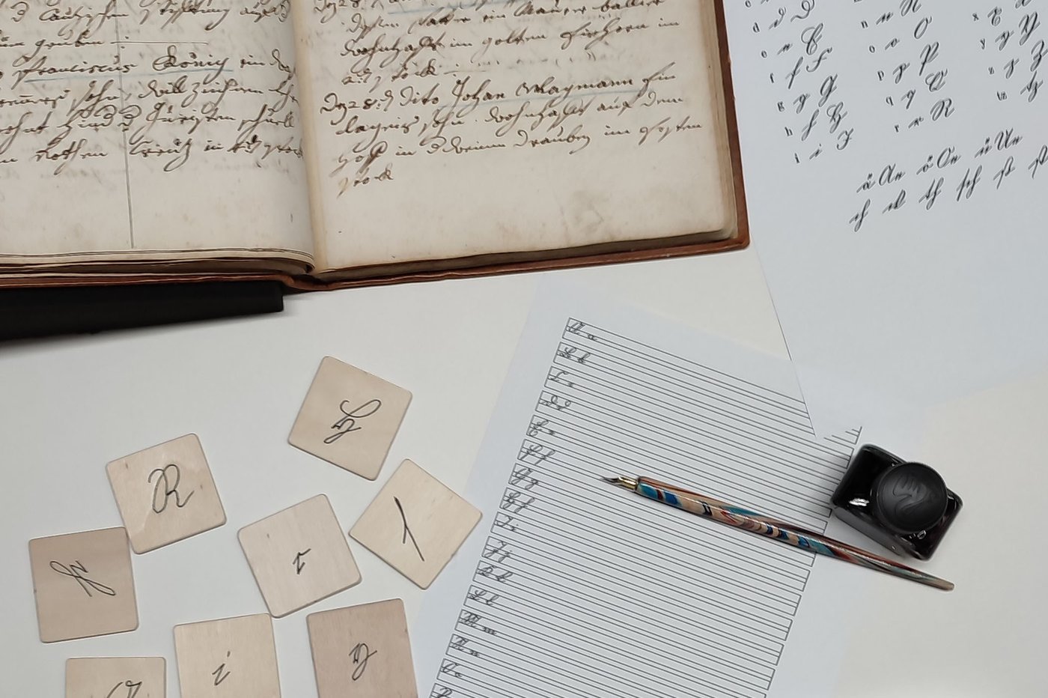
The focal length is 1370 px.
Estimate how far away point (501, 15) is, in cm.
72.0
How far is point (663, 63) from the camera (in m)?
0.722
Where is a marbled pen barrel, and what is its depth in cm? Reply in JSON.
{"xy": [778, 532], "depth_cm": 70.7}
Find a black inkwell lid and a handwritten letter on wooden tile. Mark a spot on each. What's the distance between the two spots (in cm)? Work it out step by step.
Black inkwell lid: pixel (909, 498), depth ≈ 67.8 cm
Handwritten letter on wooden tile: pixel (415, 524), depth ≈ 70.7 cm
Difference across the image ≈ 24.8 cm
Depth difference = 70.7 − 67.8 = 2.9 cm
Distance = √(difference across the image² + depth difference²) = √(24.8² + 2.9²) = 25.0 cm
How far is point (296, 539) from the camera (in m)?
0.706
